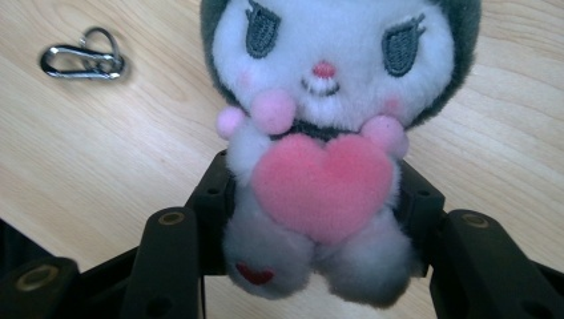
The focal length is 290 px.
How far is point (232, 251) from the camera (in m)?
0.08
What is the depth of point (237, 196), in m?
0.08
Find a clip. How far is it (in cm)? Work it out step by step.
Position in the image: (104, 64)
Edge pixels: (43, 53), (119, 53)
Apparent size = 119 − 43 = 76 px
True size ≈ 4.4 cm
Depth = focal length × true size / apparent size = 290 × 4.4 / 76 = 16.8 cm
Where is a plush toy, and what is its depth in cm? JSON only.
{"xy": [335, 71], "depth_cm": 6.9}
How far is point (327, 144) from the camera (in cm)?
7.5
